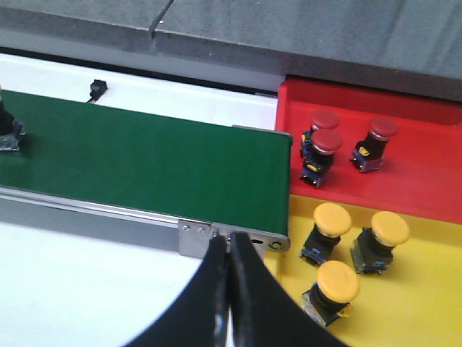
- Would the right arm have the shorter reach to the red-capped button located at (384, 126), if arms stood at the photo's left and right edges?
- yes
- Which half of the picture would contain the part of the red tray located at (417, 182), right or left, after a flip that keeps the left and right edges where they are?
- right
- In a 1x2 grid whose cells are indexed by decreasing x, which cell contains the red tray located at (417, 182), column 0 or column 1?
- column 0
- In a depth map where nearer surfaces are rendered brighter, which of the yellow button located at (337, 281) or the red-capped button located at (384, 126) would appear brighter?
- the yellow button
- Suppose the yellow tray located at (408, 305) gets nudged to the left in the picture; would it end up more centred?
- yes
